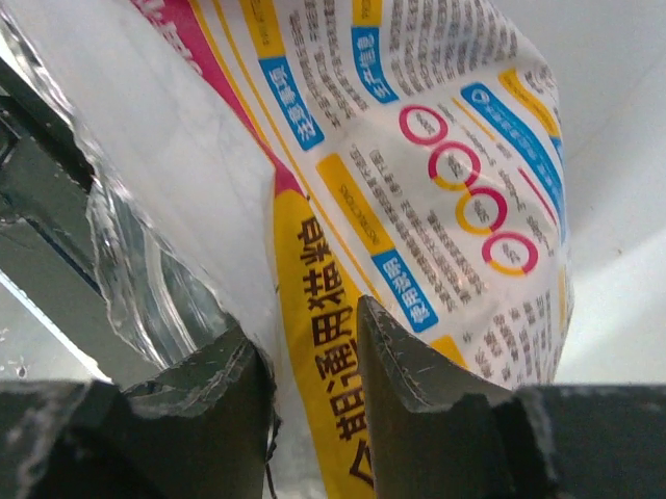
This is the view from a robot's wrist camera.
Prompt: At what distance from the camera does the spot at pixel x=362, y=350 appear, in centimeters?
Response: Estimated at 11.5 cm.

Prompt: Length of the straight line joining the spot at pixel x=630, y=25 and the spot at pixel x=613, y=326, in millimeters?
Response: That's roughly 202 mm.

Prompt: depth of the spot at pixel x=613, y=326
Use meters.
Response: Roughly 0.328 m.

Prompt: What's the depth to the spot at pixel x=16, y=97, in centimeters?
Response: About 36.5 cm.

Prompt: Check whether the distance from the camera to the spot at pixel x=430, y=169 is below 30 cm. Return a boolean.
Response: True

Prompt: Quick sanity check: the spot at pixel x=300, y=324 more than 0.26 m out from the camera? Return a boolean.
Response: False

